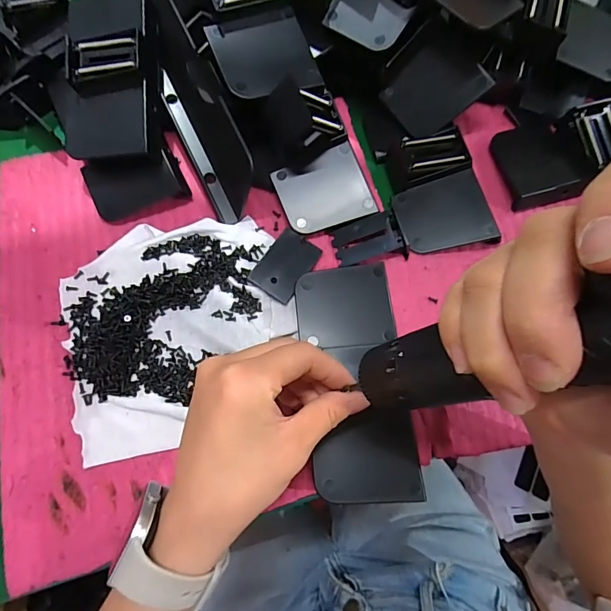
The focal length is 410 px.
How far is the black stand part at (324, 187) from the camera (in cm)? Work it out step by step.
Endpoints: (282, 208), (363, 174)
Physical span ≈ 7.1 cm
Span in pixels = √((363 − 282)² + (208 − 174)²) = 88 px
Depth = focal length × physical span ÷ span in pixels = 410 × 7.1 ÷ 88 = 33.1 cm
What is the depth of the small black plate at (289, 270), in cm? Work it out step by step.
Endpoints: (306, 238), (265, 293)
Physical span ≈ 5.4 cm
Span in pixels = √((306 − 265)² + (293 − 238)²) = 69 px
Depth = focal length × physical span ÷ span in pixels = 410 × 5.4 ÷ 69 = 32.1 cm
